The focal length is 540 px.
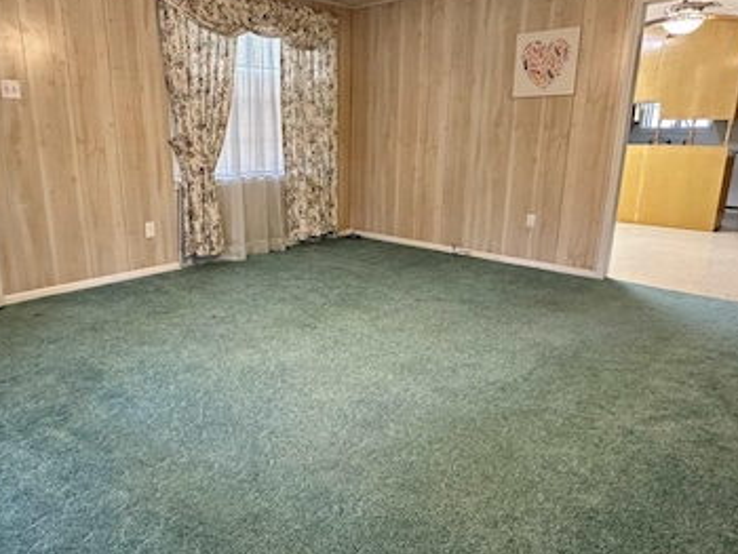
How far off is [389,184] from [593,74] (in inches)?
83.9

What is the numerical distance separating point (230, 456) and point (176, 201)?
9.78 ft

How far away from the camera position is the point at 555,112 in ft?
14.8

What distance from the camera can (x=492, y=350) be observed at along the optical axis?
120 inches

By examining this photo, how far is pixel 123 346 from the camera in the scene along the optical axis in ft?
9.50

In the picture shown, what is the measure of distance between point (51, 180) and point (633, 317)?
4070 millimetres

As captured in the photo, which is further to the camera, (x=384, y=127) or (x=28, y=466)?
(x=384, y=127)

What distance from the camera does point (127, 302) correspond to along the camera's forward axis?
363 centimetres

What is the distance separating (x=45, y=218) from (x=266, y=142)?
6.87ft

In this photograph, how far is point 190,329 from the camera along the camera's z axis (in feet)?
10.4

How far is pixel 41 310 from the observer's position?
341 cm

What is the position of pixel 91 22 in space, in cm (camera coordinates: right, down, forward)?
(-200, -183, 363)

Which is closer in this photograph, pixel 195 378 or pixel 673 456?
pixel 673 456

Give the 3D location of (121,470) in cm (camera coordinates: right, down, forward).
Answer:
(-91, 70, 187)

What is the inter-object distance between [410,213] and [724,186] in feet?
14.0

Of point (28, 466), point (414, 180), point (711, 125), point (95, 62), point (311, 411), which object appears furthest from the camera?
point (711, 125)

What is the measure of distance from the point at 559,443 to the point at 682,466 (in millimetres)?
410

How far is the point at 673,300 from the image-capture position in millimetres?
4085

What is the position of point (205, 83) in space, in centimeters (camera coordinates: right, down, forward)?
(-138, -161, 431)

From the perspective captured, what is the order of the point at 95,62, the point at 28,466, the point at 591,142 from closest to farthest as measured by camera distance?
the point at 28,466 < the point at 95,62 < the point at 591,142

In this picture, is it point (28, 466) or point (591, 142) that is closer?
point (28, 466)

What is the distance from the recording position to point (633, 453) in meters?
2.16

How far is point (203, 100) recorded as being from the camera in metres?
4.32
